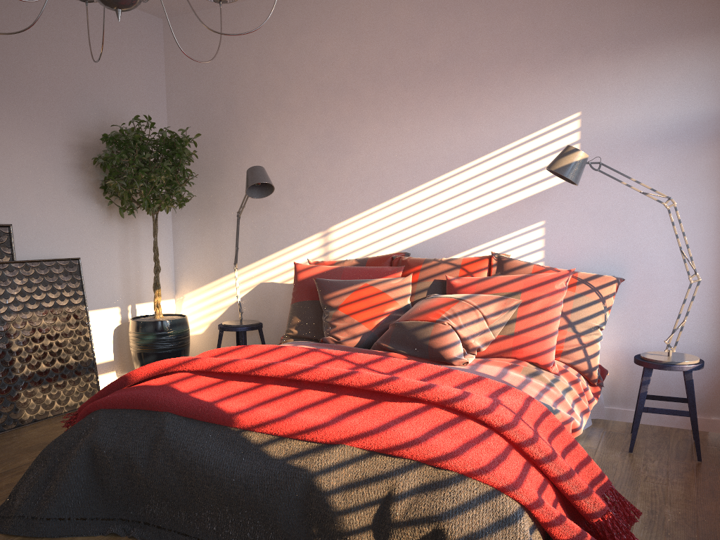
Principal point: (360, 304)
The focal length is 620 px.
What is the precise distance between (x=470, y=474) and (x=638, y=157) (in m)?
2.53

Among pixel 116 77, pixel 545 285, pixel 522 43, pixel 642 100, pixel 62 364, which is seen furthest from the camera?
pixel 116 77

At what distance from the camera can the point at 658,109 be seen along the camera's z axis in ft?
11.6

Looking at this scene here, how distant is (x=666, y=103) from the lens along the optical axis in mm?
3514

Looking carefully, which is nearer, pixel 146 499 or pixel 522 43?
pixel 146 499

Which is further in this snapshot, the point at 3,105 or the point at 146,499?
the point at 3,105

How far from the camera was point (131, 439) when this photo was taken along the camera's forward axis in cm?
244

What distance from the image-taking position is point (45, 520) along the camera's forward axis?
243cm

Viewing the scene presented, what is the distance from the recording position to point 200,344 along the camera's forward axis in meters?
5.28

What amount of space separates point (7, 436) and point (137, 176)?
1.82 meters

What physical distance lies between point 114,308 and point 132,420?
2490mm

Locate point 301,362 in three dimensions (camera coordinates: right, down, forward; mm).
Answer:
(-261, 258, 2765)

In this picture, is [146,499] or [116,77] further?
[116,77]

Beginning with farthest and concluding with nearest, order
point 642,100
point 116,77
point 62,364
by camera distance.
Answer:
point 116,77, point 62,364, point 642,100

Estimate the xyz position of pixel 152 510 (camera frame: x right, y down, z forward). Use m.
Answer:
(-0.81, 0.80, 2.42)

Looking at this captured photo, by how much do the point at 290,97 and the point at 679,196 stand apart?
8.97 ft

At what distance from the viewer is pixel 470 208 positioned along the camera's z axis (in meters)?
4.10

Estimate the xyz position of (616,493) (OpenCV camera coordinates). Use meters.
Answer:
(0.94, 0.69, 2.27)

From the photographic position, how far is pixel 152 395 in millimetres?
2540

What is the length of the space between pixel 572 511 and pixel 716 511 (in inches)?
36.4

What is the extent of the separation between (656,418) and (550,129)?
1.86m

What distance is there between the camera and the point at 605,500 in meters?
2.23

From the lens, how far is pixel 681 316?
360 centimetres
